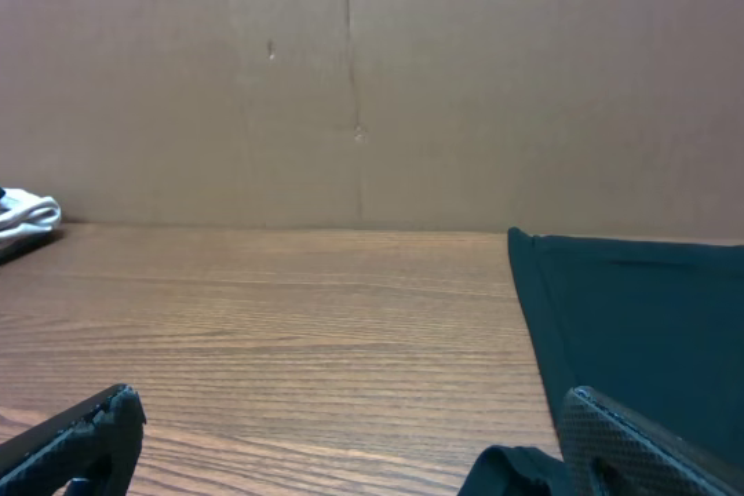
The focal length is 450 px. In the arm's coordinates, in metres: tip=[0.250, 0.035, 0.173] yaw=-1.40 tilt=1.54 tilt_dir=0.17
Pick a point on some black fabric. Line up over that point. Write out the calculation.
Black fabric: pixel (662, 317)
Where the gripper would land: below the image
Gap right in the image ≈ 0.279 m
Gap up in the image ≈ 0.272 m
Image right, in the arm's axes = (cos(yaw), sin(yaw)) = (cos(-1.40), sin(-1.40)) = (0.170, -0.985)
Image up, in the arm's axes = (-sin(yaw), cos(yaw)) = (0.985, 0.170)
Move = gap right × image right + gap up × image up = 0.279 × (0.170, -0.985) + 0.272 × (0.985, 0.170) = (0.315, -0.229) m
Target = tip + move = (0.250, 0.035) + (0.315, -0.229) = (0.565, -0.194) m
Distance to move = √(0.315² + (-0.229)²) = 0.389 m
Lined up to begin with (within 0.02 m)? 0.389 ≥ 0.02, so no
